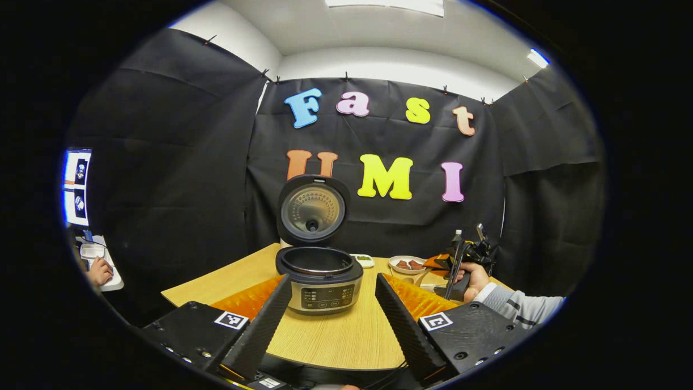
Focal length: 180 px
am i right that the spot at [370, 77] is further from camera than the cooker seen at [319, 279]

Yes.

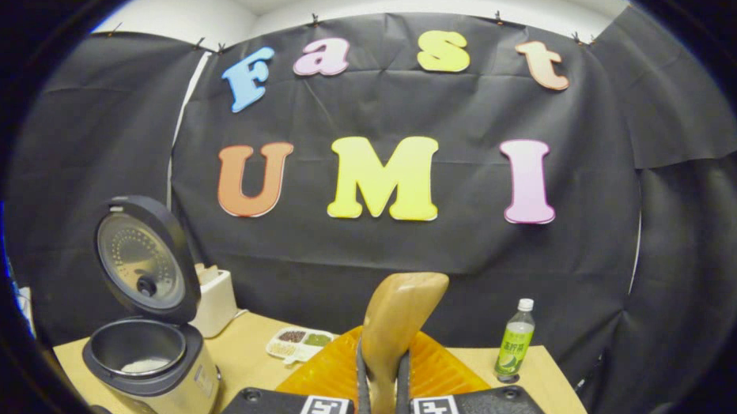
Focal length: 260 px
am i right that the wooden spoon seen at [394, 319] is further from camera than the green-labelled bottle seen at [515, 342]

No.

